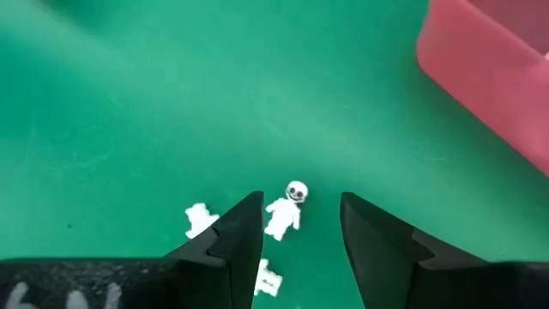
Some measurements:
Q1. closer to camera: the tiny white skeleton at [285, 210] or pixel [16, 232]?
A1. tiny white skeleton at [285, 210]

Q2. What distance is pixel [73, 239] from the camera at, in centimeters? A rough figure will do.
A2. 19

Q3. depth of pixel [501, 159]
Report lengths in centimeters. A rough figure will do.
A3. 15

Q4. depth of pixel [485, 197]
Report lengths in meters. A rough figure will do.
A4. 0.15

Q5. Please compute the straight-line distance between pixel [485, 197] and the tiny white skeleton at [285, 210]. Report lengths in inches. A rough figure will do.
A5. 4

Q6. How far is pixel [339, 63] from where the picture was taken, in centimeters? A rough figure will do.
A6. 18

